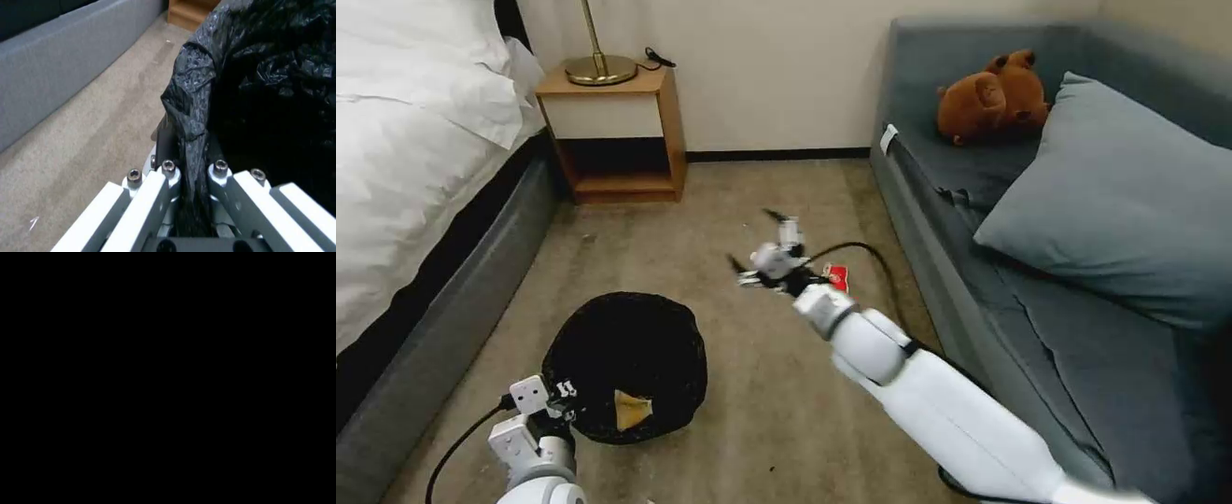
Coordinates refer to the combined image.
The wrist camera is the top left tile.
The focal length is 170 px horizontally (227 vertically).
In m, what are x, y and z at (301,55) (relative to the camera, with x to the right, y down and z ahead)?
(0.129, -0.052, 0.165)

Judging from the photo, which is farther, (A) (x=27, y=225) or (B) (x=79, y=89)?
(B) (x=79, y=89)

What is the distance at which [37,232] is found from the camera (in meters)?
0.346

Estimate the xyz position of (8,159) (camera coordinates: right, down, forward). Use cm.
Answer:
(-39.1, 6.1, 41.6)

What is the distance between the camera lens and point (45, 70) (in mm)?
452

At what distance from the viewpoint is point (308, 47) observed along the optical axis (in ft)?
0.532

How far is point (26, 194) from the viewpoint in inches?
14.99

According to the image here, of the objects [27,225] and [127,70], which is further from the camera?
[127,70]

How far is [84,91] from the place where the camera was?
0.592 meters

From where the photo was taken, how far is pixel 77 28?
19.85 inches

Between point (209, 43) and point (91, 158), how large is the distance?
0.418 meters

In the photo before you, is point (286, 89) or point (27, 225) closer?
point (286, 89)

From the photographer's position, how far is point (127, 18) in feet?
2.386

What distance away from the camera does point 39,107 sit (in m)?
0.468

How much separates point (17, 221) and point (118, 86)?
1.332ft

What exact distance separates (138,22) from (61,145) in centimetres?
56.3

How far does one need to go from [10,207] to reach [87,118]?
0.787ft

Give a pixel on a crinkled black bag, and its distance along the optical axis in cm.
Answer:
(195, 91), 11.8 cm
